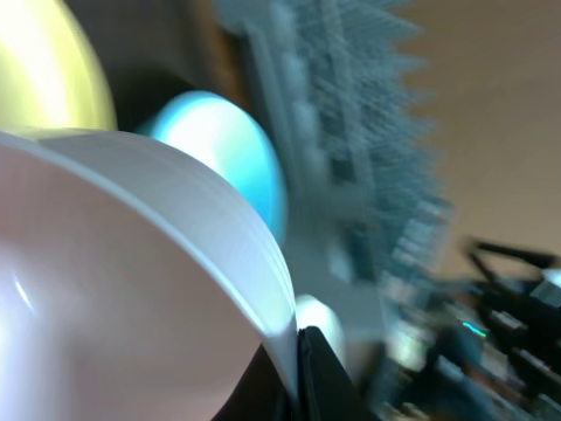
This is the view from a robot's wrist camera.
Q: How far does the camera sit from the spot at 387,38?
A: 61.5 centimetres
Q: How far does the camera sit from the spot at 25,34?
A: 18.6 centimetres
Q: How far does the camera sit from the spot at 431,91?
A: 76.0 centimetres
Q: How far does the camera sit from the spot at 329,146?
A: 33.0 centimetres
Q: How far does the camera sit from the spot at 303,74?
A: 32.1 centimetres
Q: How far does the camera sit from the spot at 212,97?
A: 23.7 centimetres
